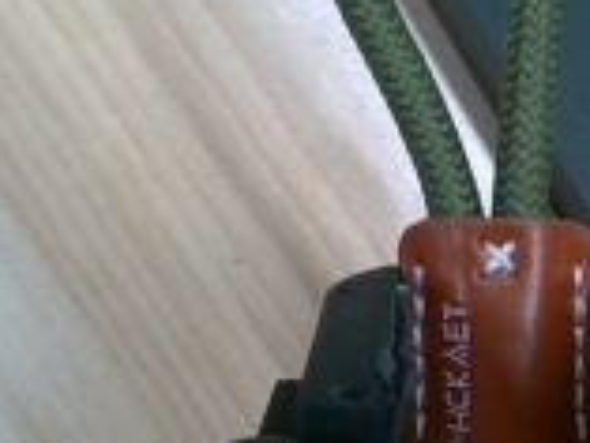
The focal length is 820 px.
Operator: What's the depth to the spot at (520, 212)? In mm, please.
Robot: 92 millimeters
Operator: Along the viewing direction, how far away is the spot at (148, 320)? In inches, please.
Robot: 8.9 inches
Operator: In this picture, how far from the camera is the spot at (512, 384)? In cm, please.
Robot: 8.9 centimeters
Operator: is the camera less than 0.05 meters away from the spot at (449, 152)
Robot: no
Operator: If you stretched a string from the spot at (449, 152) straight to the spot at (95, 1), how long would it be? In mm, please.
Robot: 166 millimeters
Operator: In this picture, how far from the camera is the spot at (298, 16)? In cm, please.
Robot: 23.3 centimeters
